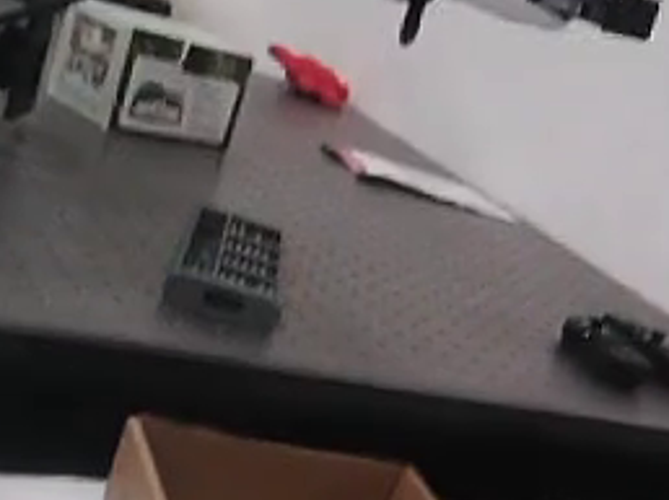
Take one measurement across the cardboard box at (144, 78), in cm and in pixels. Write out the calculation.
Physical span ~ 10.3 cm
Edges: (130, 130), (162, 18)
Span in pixels = sqrt((162 - 130)**2 + (130 - 18)**2) = 116 px
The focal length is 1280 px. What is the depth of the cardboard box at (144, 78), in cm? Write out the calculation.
Distance = focal length * physical span / span in pixels = 1280 * 10.3 / 116 = 113.7 cm
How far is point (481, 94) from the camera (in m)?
1.645
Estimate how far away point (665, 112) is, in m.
1.341
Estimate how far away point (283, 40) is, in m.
2.156
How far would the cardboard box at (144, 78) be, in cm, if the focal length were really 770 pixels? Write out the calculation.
Distance = focal length * physical span / span in pixels = 770 * 10.3 / 116 = 68.4 cm
